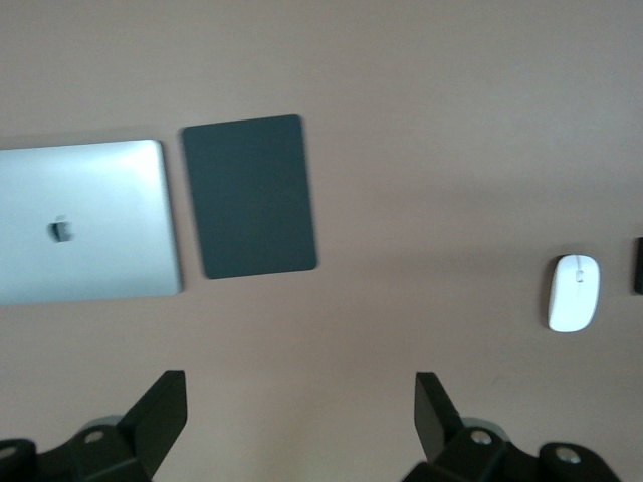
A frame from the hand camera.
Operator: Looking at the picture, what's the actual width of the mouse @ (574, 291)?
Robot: Best guess: 6.7cm.
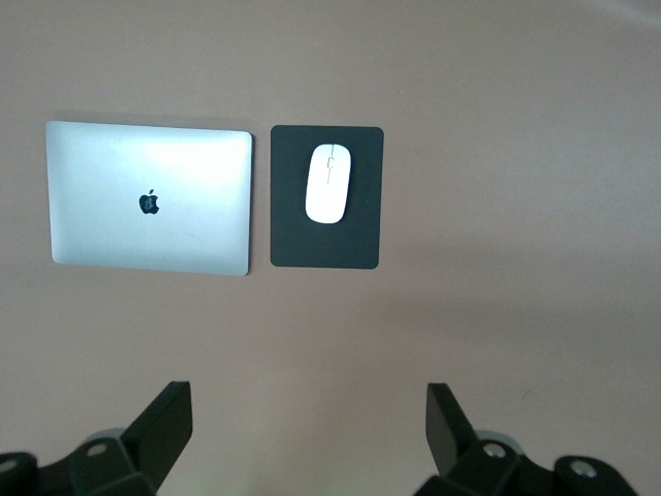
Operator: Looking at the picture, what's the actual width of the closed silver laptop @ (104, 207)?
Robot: Best guess: 21.4cm.
